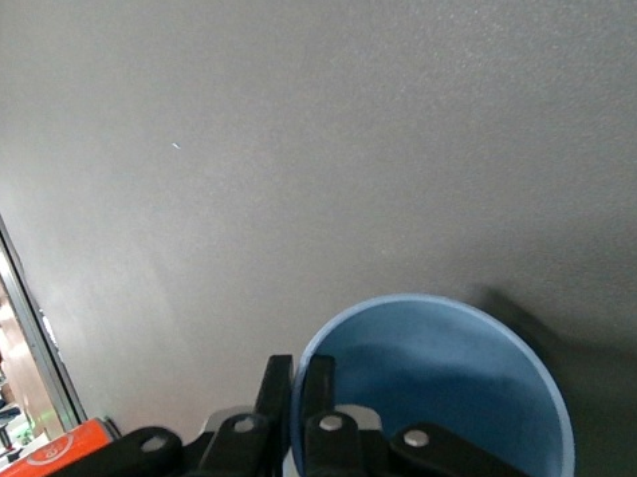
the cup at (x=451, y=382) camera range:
17.2 cm
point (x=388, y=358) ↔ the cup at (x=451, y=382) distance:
2.2 cm
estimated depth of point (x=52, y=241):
75.6 cm
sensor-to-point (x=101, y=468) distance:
10.8 cm
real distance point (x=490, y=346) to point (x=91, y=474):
11.1 cm
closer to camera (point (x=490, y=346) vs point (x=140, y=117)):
point (x=490, y=346)
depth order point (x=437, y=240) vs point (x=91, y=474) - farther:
point (x=437, y=240)
